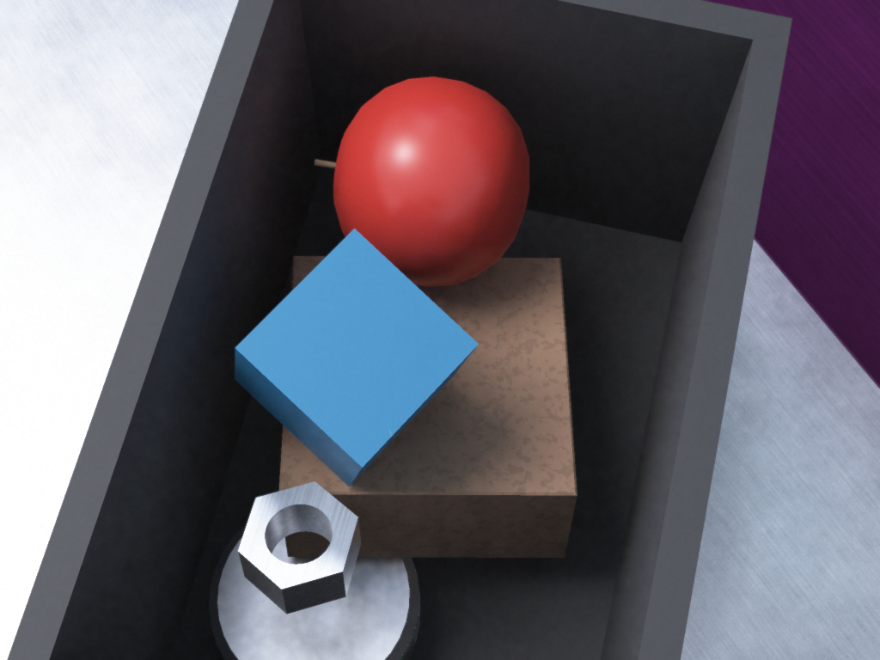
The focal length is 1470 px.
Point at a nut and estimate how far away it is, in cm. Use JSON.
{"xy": [290, 519], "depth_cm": 54.2}
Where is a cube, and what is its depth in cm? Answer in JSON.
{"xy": [351, 357], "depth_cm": 49.9}
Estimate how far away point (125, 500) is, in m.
0.494
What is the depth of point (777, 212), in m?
1.131
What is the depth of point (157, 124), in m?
0.719
